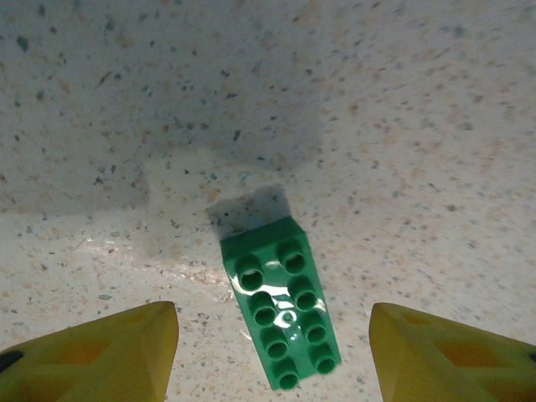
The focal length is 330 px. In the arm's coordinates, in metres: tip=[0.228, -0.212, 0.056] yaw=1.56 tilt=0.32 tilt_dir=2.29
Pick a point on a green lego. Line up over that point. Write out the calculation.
Green lego: at (269, 263)
Spot straight below the gripper: (257, 282)
Offset right in the image ≈ 0.005 m
Offset up in the image ≈ 0.006 m
Image right, in the arm's axes = (cos(yaw), sin(yaw)) = (cos(1.56), sin(1.56)) = (0.011, 1.000)
Image up, in the arm's axes = (-sin(yaw), cos(yaw)) = (-1.000, 0.011)
Move = offset right × image right + offset up × image up = 0.005 × (0.011, 1.000) + 0.006 × (-1.000, 0.011) = (-0.006, 0.005) m
Goal = tip + move = (0.228, -0.212) + (-0.006, 0.005) = (0.222, -0.207) m
Length of the move = √((-0.006)² + 0.005²) = 0.008 m
Lined up already (within 0.02 m)? 0.008 < 0.02, so yes
